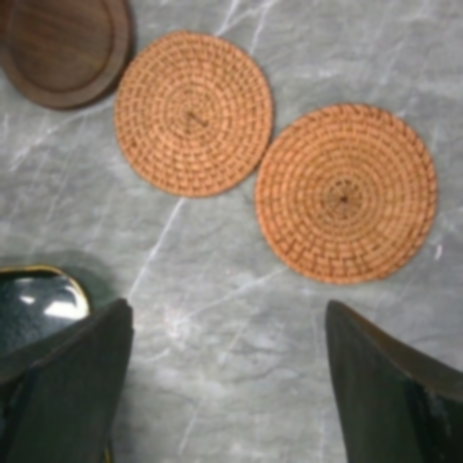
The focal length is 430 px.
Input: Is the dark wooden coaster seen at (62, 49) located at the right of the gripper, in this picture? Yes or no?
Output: no
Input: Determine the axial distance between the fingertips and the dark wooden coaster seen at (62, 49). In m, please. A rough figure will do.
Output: 0.18 meters
